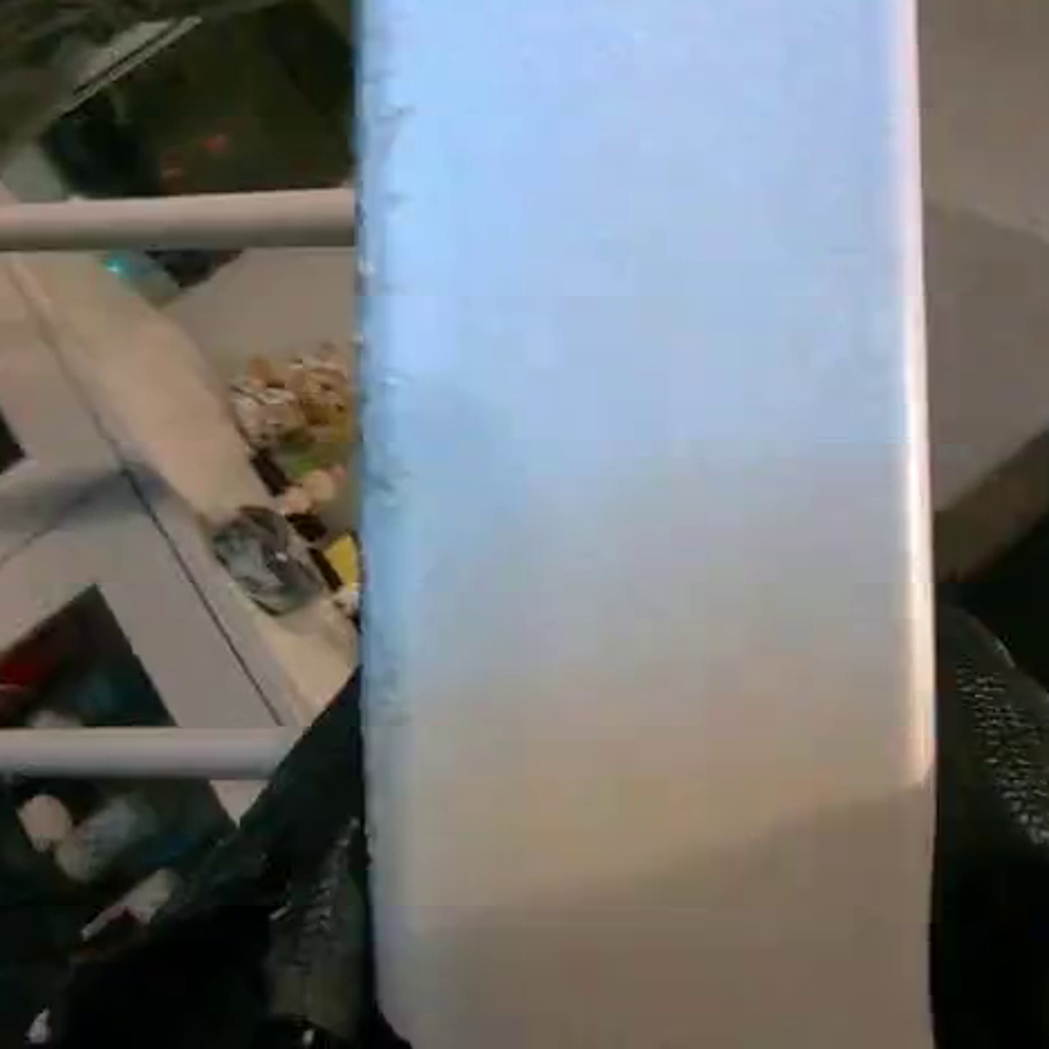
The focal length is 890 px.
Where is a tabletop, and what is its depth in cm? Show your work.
Position in the image: (646, 489)
Edge pixels: (364, 513), (929, 508)
Span in the image = sqrt((929 - 364)**2 + (513 - 508)**2) = 565 px
True span ~ 4.4 cm
Distance from the camera = focal length * true span / span in the image = 890 * 4.4 / 565 = 6.9 cm
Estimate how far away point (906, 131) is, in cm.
6.9
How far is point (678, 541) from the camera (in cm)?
6.7
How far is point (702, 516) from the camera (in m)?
0.07
